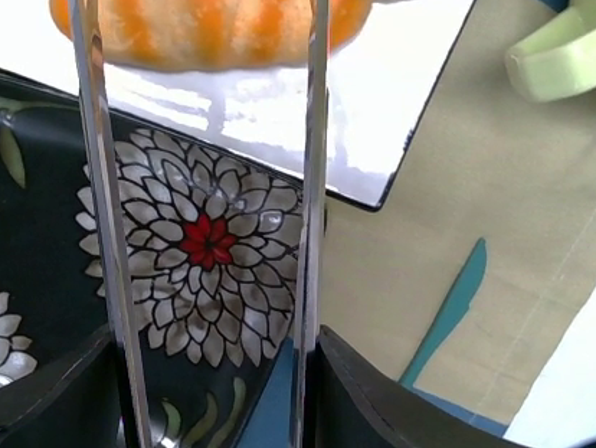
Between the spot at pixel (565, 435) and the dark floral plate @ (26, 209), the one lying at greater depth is the spot at pixel (565, 435).
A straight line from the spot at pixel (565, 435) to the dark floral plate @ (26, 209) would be 32.6 centimetres long.
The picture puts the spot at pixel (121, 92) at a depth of 25.9 centimetres.
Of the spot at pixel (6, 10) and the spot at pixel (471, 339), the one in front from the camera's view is the spot at pixel (6, 10).
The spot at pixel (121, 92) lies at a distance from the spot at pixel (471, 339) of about 21.9 centimetres.
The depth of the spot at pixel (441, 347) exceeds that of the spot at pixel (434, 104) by 4.7 centimetres.
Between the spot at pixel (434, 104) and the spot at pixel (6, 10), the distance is 19.6 centimetres.
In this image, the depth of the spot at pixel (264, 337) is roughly 29.2 centimetres.
